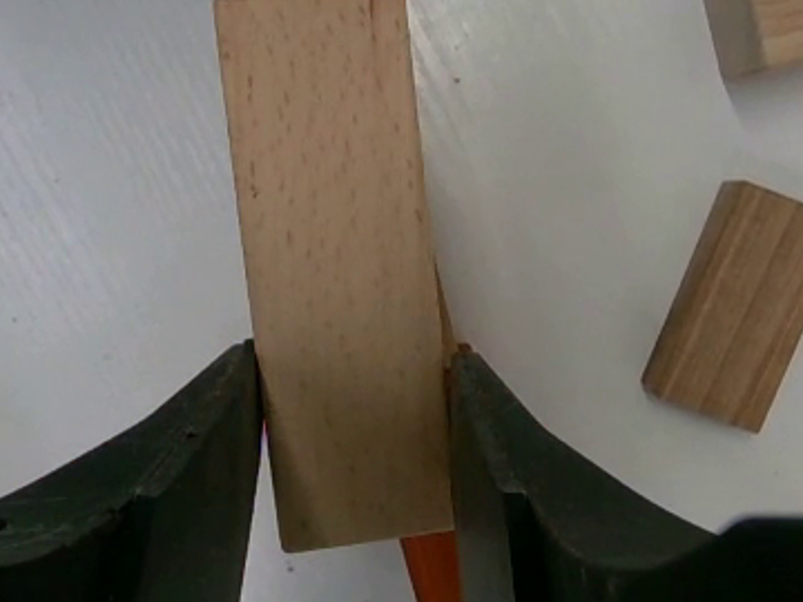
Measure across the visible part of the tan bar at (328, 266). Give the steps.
Physical span ≈ 2.9 cm
Opposite edges: (245, 276), (431, 255)
Span in the image = sqrt((431 - 245)^2 + (276 - 255)^2) = 187 px
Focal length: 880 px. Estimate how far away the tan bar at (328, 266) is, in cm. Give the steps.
Depth = focal length * physical span / span in the image = 880 * 2.9 / 187 = 13.6 cm
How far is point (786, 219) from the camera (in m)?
0.219
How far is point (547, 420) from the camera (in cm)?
24.0
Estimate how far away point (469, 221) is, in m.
0.235
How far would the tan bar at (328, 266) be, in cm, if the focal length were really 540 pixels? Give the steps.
Depth = focal length * physical span / span in the image = 540 * 2.9 / 187 = 8.4 cm
